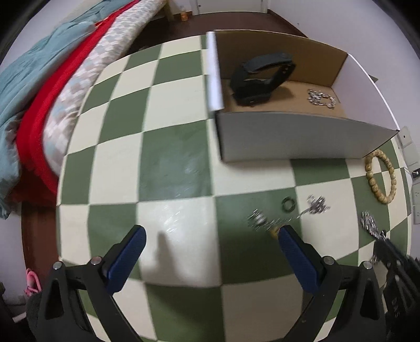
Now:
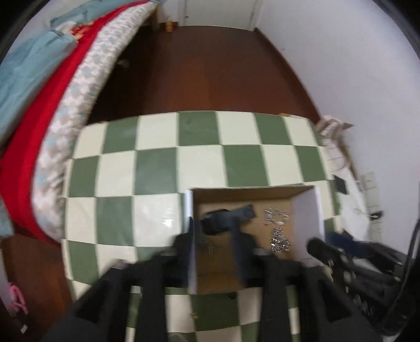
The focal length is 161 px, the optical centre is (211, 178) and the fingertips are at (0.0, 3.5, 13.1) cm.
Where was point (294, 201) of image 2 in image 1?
[336, 87]
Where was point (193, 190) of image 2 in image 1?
[216, 35]
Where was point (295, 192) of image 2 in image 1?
[335, 75]
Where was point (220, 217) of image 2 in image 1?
[253, 61]
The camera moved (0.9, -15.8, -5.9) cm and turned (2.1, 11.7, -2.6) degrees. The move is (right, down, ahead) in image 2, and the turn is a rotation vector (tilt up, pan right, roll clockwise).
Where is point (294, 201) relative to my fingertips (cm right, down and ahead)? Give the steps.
Match in image 1: (336, 87)
Lens distortion: too large to triangulate
Depth ≈ 25.1 cm
Right of the camera ≈ 14.3 cm
Down from the camera ≈ 4.0 cm
Offset = (right, down, depth) − fingertips = (14.3, 4.0, 25.1) − (0.0, 3.5, 13.1) = (14.3, 0.5, 12.0) cm
If I closed now, would that point be between the fingertips? no
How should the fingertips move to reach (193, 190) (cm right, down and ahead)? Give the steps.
Match in image 1: (216, 35)
Lens distortion: too large to triangulate
Depth ≈ 18.4 cm
Right of the camera = (x − centre x) × depth / focal length = (193 − 211) × 18.4 / 161 = -2.1 cm
Down from the camera = (y − centre y) × depth / focal length = (190 − 178) × 18.4 / 161 = 1.4 cm
Offset = (right, down, depth) − fingertips = (-2.1, 1.4, 18.4) − (0.0, 3.5, 13.1) = (-2.1, -2.1, 5.3) cm
If I closed now, would that point be between the fingertips? no
